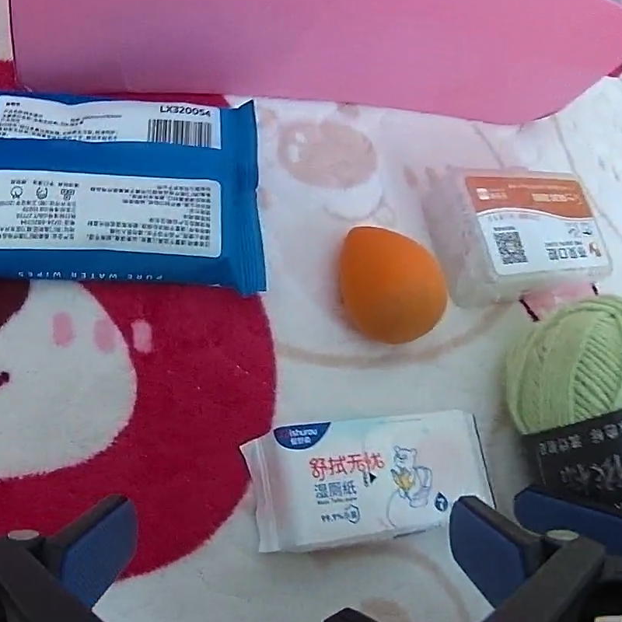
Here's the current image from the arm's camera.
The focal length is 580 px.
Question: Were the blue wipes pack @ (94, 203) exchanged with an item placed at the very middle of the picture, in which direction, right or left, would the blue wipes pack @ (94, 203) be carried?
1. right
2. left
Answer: 1

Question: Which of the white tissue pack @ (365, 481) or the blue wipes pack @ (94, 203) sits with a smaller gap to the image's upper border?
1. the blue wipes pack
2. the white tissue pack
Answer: 1

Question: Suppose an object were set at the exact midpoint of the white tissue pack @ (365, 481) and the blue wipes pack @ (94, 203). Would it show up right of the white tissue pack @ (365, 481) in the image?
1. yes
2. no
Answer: 2

